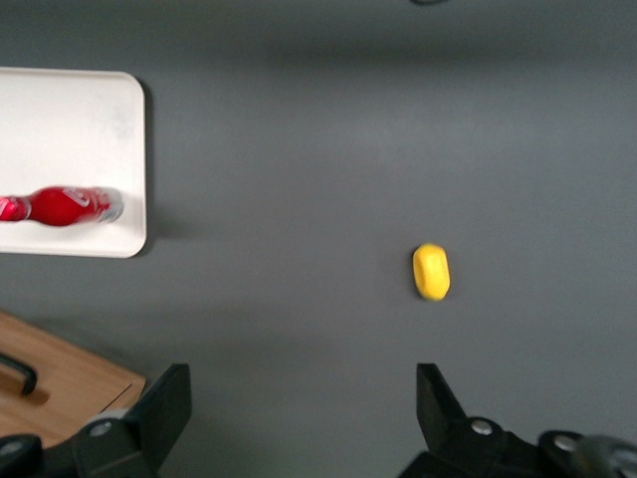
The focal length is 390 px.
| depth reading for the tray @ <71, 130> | 55.9 cm |
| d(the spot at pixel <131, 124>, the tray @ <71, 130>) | 9.1 cm |
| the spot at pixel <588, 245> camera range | 58.0 cm |
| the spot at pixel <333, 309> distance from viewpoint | 59.0 cm |
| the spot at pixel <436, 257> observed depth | 53.9 cm |
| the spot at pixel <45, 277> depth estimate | 58.4 cm |
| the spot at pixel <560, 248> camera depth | 58.0 cm |
